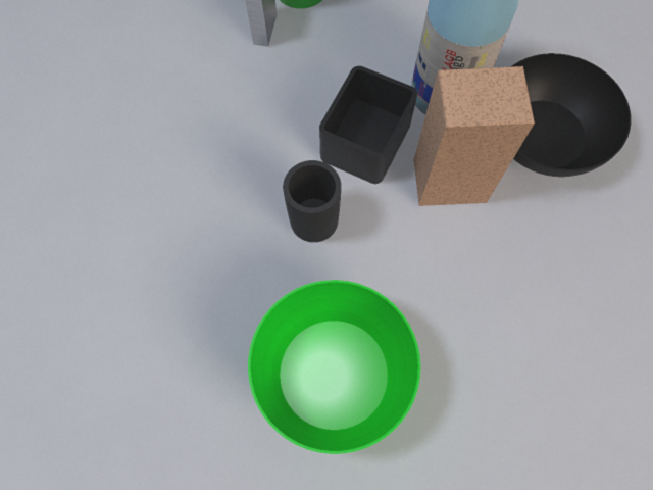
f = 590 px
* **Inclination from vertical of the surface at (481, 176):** 0 deg
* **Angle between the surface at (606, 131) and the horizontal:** 55 deg
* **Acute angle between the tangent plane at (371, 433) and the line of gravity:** 17 deg
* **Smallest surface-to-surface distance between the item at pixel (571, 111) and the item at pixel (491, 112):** 5 mm
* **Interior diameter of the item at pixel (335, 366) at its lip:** 110 mm
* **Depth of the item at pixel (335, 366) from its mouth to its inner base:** 49 mm
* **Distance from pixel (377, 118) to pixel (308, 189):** 98 mm
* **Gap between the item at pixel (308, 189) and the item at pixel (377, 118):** 30 mm
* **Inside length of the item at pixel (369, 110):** 63 mm
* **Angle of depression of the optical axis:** 69 deg
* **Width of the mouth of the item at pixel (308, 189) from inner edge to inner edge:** 34 mm
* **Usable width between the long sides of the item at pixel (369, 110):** 50 mm
